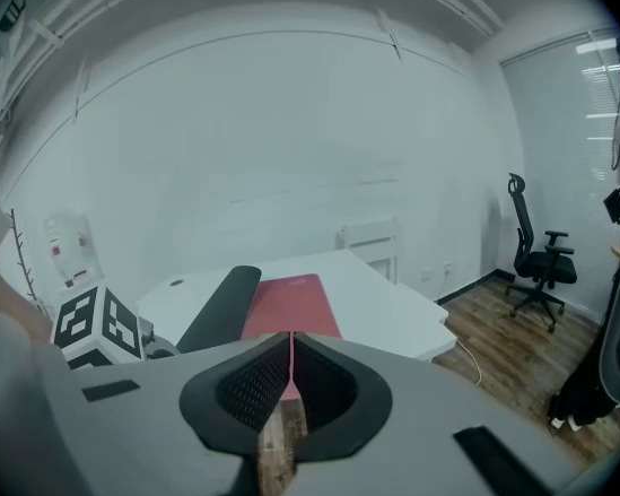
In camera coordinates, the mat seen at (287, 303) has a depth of 408 mm.
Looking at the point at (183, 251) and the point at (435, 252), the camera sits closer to the point at (183, 251).
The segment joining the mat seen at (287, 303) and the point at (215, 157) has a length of 801 mm.
